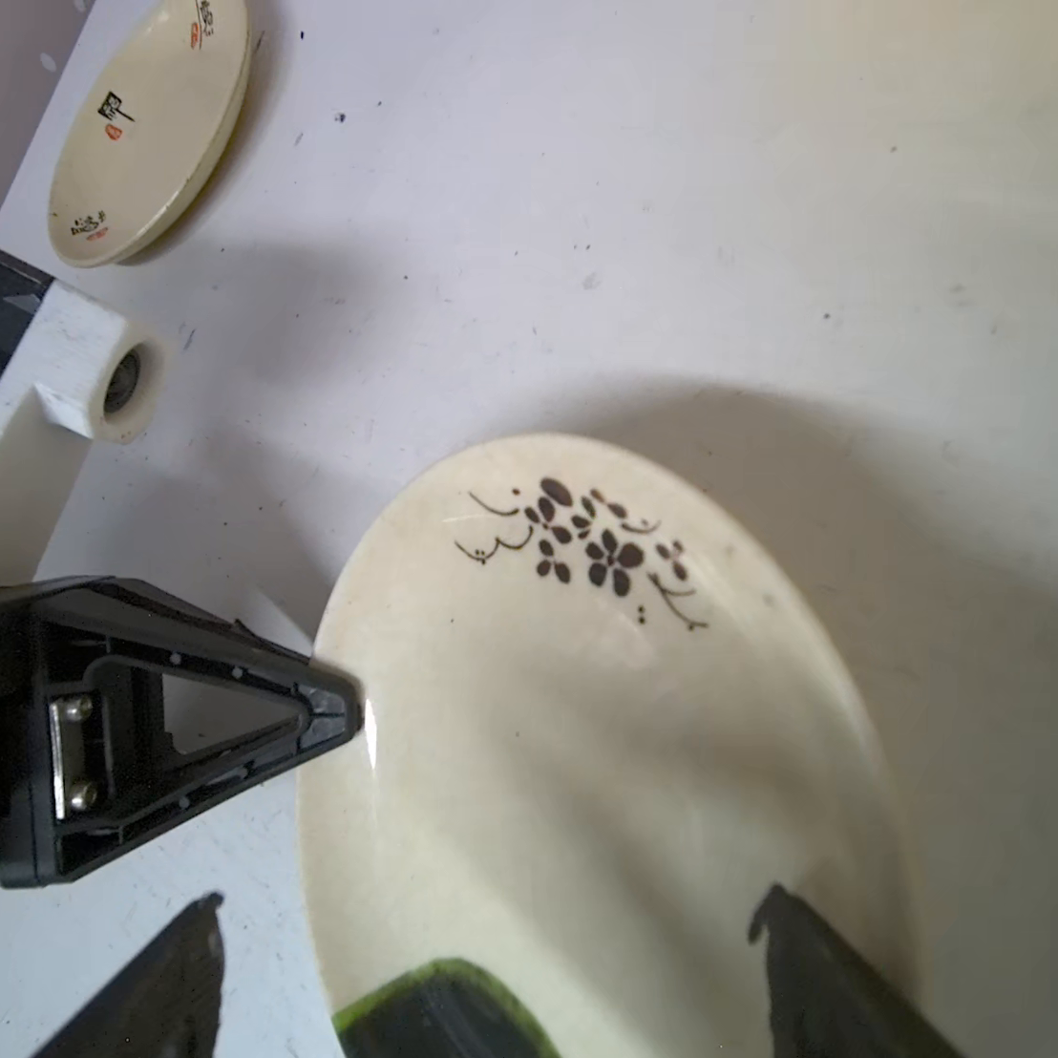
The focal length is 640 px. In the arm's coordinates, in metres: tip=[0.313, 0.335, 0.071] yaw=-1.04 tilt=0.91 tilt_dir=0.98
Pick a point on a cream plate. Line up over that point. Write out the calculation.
Cream plate: pixel (611, 761)
Spot straight below the gripper: (607, 896)
Error right in the picture ≈ 0.003 m
Error up in the picture ≈ 0.025 m
Picture right, in the arm's axes = (cos(yaw), sin(yaw)) = (cos(-1.04), sin(-1.04)) = (0.506, -0.862)
Picture up, in the arm's axes = (-sin(yaw), cos(yaw)) = (0.862, 0.506)
Move = error right · picture right + error up · picture up = 0.003 · (0.506, -0.862) + 0.025 · (0.862, 0.506) = (0.023, 0.010) m
New position = tip + move = (0.313, 0.335) + (0.023, 0.010) = (0.336, 0.345) m
Length of the move = √(0.023² + 0.010²) = 0.025 m
Lined up to begin with (within 0.02 m)? 0.025 ≥ 0.02, so no
